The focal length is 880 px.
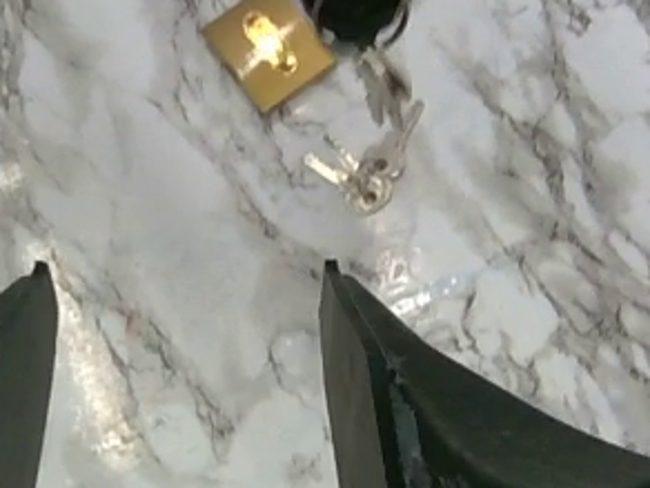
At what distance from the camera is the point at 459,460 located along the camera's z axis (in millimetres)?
75

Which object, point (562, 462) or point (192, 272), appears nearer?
point (562, 462)

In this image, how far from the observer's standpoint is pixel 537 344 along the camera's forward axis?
0.412 m

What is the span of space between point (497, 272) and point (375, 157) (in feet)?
0.260

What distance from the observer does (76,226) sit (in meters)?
0.431

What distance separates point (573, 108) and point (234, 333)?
195 mm

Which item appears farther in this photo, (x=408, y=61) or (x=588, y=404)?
(x=408, y=61)

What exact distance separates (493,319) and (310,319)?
0.273 ft

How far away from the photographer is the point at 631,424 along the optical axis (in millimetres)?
404

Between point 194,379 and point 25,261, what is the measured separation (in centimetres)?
10.5

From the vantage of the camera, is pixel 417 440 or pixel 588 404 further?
pixel 588 404

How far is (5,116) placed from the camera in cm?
44.4

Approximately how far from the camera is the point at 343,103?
43.8 cm

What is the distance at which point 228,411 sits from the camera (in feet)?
1.349

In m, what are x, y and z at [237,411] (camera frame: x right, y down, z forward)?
(-0.042, 0.077, 0.411)

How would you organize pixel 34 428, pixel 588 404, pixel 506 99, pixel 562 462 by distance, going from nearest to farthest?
pixel 562 462
pixel 34 428
pixel 588 404
pixel 506 99

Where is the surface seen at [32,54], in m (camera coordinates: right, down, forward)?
(-0.157, -0.102, 0.450)

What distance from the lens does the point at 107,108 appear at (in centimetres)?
44.2

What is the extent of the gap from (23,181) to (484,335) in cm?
24.0

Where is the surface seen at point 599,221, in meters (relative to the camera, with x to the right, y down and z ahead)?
(0.126, -0.011, 0.421)

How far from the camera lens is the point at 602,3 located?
17.39 inches

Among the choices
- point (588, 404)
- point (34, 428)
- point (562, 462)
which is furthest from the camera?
point (588, 404)
